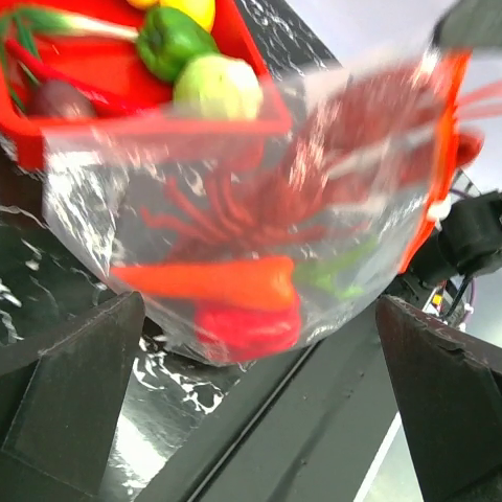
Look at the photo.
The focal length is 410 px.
[request] Which direction, right or left, takes the gripper farther from the green pepper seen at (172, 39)?
1: left
2: right
[reply] 2
[request] Toward the green pepper seen at (172, 39), how far does the red chili seen at (111, 105) need to go in each camera direction: left/right, up/down, forward/back?
1: right 0.05 meters, up 0.09 meters and forward 0.04 meters
2: left 0.05 meters, up 0.09 meters and forward 0.04 meters
3: left 0.05 meters, down 0.09 meters and forward 0.04 meters
4: right 0.05 meters, down 0.09 meters and forward 0.04 meters
[reply] 1
